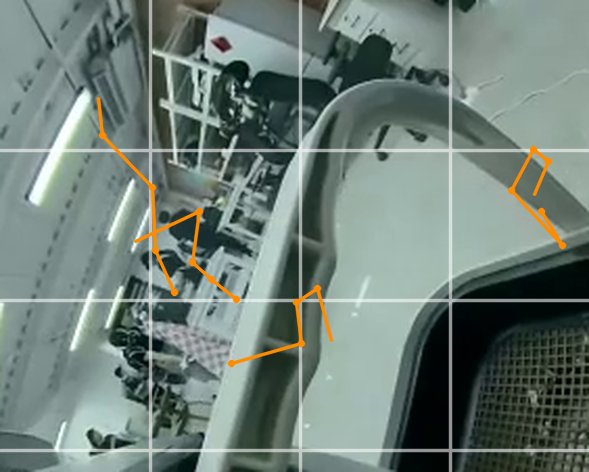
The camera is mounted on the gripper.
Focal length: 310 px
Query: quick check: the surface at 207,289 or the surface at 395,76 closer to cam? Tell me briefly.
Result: The surface at 207,289.
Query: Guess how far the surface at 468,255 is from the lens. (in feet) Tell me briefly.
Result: 3.9 ft.
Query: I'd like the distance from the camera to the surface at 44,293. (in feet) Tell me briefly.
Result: 11.5 ft, roughly.
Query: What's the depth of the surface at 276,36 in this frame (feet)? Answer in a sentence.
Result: The camera is 7.6 ft from the surface at 276,36.
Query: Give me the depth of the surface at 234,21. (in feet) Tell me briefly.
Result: About 7.3 ft from the camera.
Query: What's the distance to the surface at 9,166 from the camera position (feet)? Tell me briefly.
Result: Roughly 6.5 ft from the viewpoint.
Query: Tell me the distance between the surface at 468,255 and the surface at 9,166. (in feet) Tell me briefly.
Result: Somewhere around 10.5 ft.
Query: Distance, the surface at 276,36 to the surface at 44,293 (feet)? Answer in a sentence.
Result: I'd say 14.0 ft.
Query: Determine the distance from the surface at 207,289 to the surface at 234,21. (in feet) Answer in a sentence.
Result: My estimate is 6.7 ft.
